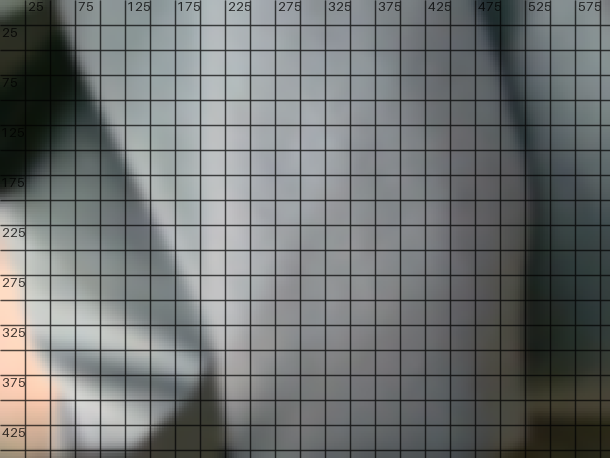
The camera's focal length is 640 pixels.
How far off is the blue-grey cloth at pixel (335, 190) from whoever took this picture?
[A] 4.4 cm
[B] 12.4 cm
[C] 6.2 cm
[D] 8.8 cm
[D] 8.8 cm
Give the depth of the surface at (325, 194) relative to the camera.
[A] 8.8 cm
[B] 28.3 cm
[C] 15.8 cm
[A] 8.8 cm
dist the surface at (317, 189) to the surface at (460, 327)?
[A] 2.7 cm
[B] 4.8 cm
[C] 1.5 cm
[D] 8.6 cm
[A] 2.7 cm
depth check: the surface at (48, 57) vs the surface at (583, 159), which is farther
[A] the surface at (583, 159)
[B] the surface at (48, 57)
[B] the surface at (48, 57)
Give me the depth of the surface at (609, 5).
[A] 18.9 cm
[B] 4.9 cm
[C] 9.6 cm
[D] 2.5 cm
[C] 9.6 cm
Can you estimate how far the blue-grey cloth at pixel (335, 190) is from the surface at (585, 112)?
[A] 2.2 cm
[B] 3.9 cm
[B] 3.9 cm
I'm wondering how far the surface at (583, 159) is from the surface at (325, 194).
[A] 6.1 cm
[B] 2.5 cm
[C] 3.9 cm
[C] 3.9 cm
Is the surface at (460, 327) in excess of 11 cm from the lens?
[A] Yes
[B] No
[B] No
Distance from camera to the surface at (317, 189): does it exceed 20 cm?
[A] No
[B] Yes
[A] No
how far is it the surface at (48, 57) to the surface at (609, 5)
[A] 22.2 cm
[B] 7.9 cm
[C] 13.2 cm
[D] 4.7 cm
[C] 13.2 cm
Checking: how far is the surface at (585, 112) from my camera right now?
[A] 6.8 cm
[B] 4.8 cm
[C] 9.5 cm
[C] 9.5 cm
